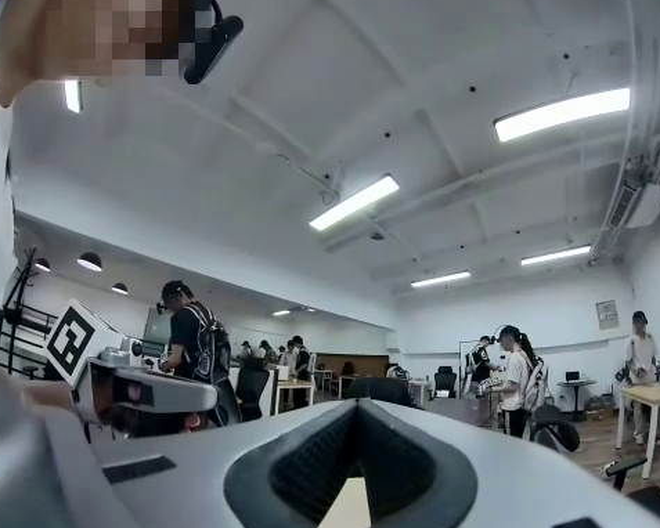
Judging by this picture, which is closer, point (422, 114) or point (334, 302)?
point (422, 114)

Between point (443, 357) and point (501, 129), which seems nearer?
point (501, 129)

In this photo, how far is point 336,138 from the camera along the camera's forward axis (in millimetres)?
2593

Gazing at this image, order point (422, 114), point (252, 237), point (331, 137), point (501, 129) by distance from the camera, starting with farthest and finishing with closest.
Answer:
point (252, 237) > point (331, 137) > point (422, 114) > point (501, 129)

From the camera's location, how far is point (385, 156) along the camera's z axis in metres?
2.68

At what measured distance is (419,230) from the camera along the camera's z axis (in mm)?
3729

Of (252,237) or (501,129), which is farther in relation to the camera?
(252,237)

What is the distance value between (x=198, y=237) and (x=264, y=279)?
51.04 inches

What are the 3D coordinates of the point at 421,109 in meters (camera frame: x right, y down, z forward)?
(0.969, -1.797, 2.019)

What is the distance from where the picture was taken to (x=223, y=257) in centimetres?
329.4

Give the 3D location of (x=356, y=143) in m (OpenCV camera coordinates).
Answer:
(0.309, -1.592, 2.591)

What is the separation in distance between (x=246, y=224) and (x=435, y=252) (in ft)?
12.50

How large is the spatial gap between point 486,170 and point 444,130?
0.76 meters

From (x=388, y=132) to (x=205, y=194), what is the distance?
294.8 centimetres

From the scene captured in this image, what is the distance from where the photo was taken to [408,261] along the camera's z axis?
474.4 centimetres

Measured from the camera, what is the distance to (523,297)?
3523mm

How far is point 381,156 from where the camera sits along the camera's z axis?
269.2 centimetres

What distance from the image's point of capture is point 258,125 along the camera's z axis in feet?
8.22

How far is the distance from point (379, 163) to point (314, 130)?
38.18 inches

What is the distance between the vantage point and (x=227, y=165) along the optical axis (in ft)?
10.11

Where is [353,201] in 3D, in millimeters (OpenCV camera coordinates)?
(250, -699, 2289)

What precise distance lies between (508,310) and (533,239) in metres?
1.74

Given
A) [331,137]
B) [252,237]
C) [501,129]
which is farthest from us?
[252,237]
